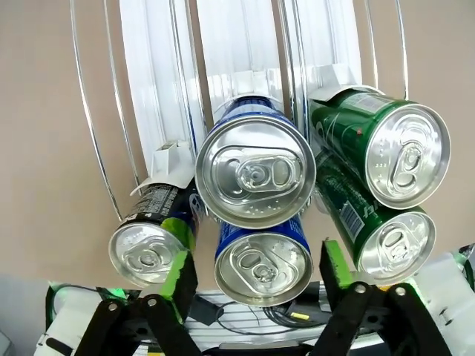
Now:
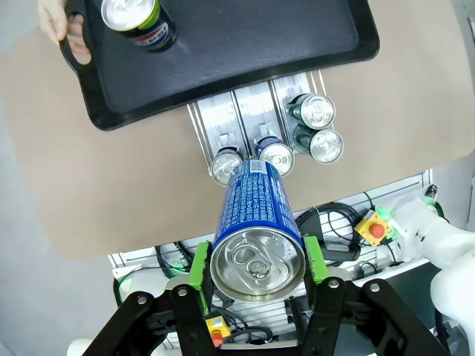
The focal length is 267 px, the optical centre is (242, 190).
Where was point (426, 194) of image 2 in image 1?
[460, 251]
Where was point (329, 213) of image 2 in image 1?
hidden
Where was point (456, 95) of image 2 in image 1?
out of view
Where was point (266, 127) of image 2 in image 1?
hidden
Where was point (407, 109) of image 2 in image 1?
out of view
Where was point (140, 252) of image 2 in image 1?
hidden
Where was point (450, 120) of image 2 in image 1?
out of view
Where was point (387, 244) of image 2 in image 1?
hidden
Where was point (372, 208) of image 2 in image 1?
hidden
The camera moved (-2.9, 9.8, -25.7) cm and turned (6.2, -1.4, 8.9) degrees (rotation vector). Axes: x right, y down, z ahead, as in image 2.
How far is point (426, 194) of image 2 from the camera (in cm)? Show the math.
Same point in image 1: (460, 251)
Lens distortion: too large to triangulate
Estimated depth ≈ 70.4 cm
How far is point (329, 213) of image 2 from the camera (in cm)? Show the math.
Same point in image 1: hidden, so can't triangulate
Estimated depth ≈ 72.8 cm
